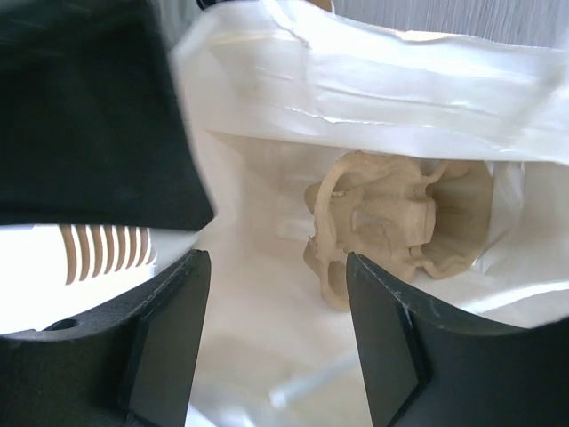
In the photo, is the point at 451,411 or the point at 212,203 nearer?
the point at 451,411

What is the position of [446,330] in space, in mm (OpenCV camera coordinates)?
(30, 21, 64)

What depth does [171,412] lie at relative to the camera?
0.10 m

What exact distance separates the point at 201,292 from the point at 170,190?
4.1 centimetres

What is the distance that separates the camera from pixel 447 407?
0.07 m

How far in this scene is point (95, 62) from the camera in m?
0.08

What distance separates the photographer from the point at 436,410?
6.9 centimetres

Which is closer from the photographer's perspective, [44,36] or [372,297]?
[44,36]

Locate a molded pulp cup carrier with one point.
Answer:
[391, 218]

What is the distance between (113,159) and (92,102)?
17 mm

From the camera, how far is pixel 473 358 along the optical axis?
52 mm

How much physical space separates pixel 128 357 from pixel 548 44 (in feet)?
1.25

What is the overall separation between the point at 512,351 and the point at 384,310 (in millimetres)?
51

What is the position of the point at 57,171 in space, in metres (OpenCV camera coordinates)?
(-0.057, -0.011, 0.087)

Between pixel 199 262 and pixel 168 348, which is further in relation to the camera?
pixel 199 262

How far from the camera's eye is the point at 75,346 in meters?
0.05

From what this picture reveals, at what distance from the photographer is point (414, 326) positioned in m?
0.08

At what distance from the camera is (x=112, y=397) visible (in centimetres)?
6.6
